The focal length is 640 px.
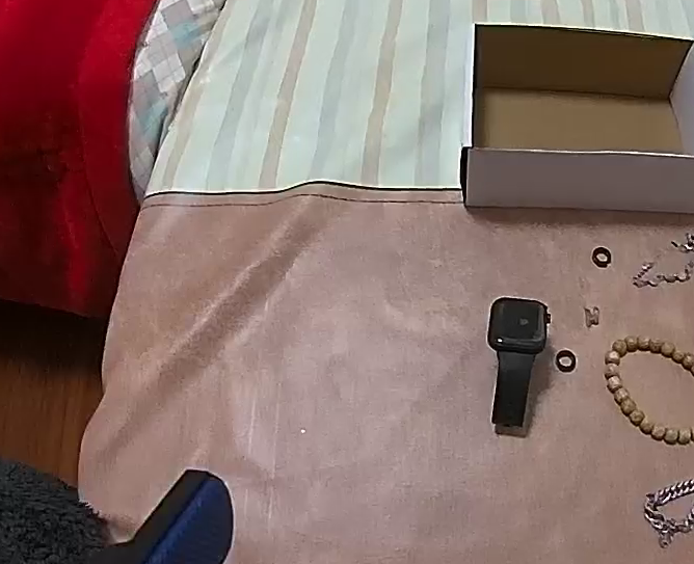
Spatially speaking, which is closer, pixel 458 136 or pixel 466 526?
pixel 466 526

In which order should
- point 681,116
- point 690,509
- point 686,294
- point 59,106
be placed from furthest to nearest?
point 59,106
point 681,116
point 686,294
point 690,509

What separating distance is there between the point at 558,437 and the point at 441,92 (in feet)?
0.95

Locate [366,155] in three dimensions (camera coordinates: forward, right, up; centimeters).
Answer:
(48.7, 1.3, 9.7)

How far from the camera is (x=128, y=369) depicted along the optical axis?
43.5 cm

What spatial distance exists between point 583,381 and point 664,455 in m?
0.07

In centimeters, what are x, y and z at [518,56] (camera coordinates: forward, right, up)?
(46.9, 13.0, 18.0)

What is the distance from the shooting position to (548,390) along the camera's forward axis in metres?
0.39

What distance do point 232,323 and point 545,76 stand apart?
311 millimetres

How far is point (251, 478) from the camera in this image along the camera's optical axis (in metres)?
0.40

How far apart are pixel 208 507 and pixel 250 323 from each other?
33.2 cm

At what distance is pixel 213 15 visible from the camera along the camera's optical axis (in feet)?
1.91

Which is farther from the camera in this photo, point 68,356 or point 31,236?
point 68,356

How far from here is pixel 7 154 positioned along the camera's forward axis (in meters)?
0.56

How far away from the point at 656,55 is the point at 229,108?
1.165 feet

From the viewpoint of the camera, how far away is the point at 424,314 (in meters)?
0.42

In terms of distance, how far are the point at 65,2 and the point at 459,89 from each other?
0.40 meters

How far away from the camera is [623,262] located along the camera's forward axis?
418mm

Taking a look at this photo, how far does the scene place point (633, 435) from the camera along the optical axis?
1.201ft

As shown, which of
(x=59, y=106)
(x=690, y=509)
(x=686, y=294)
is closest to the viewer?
(x=690, y=509)

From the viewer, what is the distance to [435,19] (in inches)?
21.49

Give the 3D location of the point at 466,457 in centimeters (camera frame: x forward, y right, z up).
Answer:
(38.0, 7.2, -10.9)

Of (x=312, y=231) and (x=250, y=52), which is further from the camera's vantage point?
(x=250, y=52)
